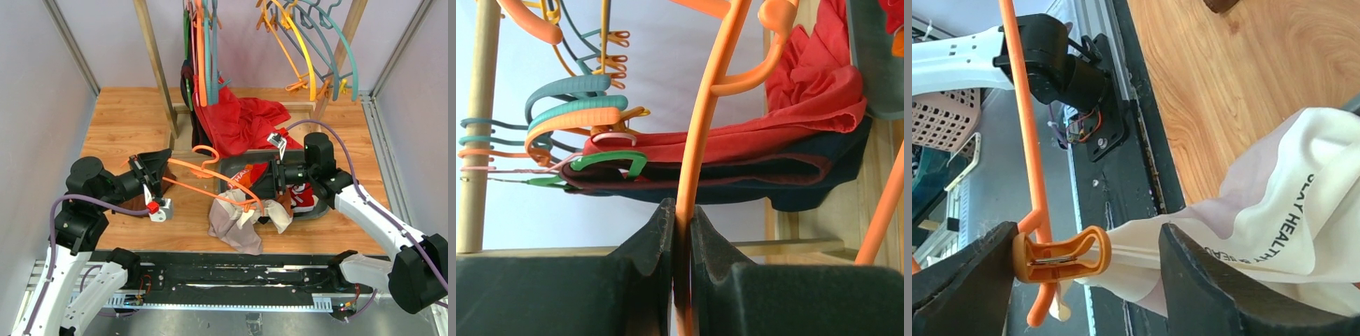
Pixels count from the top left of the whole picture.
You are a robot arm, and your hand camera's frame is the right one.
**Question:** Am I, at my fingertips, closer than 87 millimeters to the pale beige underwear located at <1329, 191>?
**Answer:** no

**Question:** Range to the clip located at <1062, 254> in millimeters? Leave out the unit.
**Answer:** 138

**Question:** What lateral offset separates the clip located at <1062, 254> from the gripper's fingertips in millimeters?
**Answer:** left by 8

